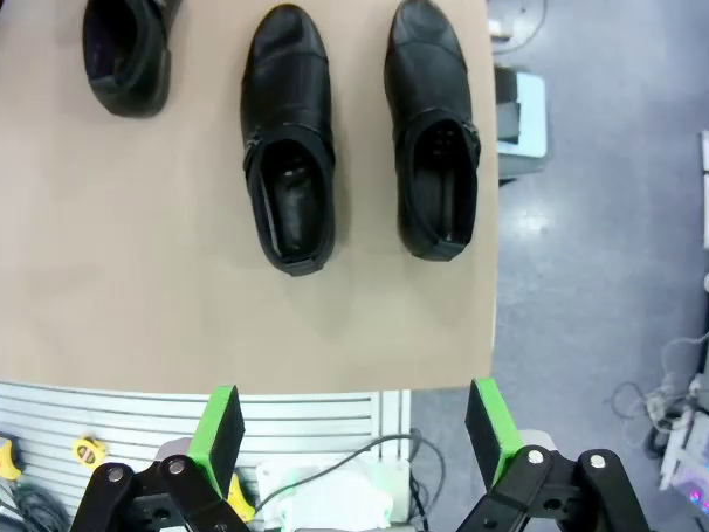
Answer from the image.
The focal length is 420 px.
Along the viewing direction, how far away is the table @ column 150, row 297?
The z-distance from the camera to the table @ column 150, row 297 is 44 cm.
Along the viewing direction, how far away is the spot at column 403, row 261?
The z-distance from the camera to the spot at column 403, row 261 is 45 cm.
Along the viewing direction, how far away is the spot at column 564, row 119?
The z-distance from the camera to the spot at column 564, row 119 is 135 cm.
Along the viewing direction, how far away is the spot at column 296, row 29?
The z-distance from the camera to the spot at column 296, row 29 is 38 cm.
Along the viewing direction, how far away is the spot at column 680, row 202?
The z-distance from the camera to the spot at column 680, row 202 is 142 cm.
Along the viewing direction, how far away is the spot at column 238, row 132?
The z-distance from the camera to the spot at column 238, row 132 is 42 cm.
